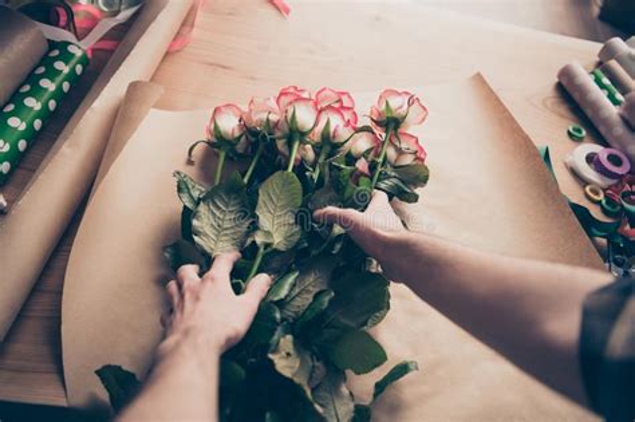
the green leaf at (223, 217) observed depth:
0.811m
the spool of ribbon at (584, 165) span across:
0.064m
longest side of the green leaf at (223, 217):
0.091m
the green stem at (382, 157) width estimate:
0.007m
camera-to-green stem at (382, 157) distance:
0.881m
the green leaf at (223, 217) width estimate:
0.059m
